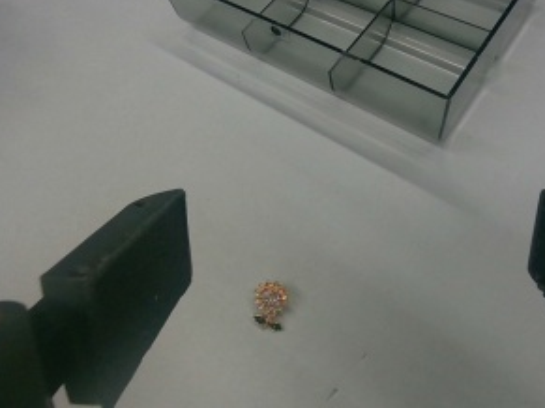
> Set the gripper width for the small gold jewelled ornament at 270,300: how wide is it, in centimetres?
Around 1.3 centimetres across.
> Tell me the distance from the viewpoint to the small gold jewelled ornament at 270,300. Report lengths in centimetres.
Roughly 17.9 centimetres from the viewpoint.
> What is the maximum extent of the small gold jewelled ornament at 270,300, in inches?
Somewhere around 0.8 inches.
